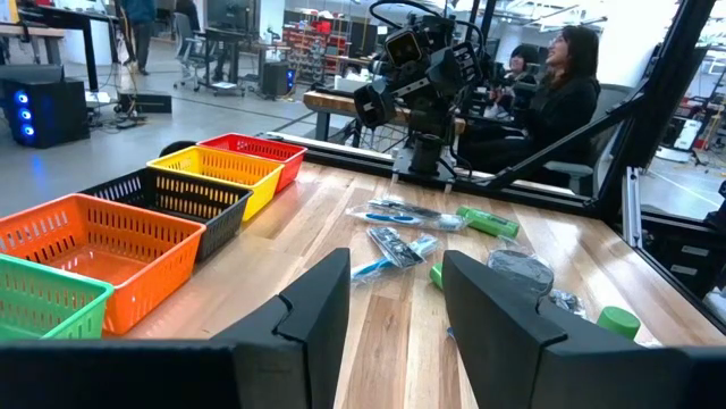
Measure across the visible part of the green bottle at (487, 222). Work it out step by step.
Physical size ≈ 10.0 cm
Edge pixels: (457, 211), (516, 234)
Size in the image = √((516 - 457)² + (234 - 211)²) = 63 px
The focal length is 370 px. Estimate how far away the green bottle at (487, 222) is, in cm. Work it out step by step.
Depth = focal length · physical size / size in the image = 370 · 10.0 / 63 = 58.7 cm
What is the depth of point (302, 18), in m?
3.81
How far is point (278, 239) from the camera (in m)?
0.47
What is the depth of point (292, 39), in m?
3.90
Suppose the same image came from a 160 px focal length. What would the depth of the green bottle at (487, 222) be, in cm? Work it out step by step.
Depth = focal length · physical size / size in the image = 160 · 10.0 / 63 = 25.4 cm
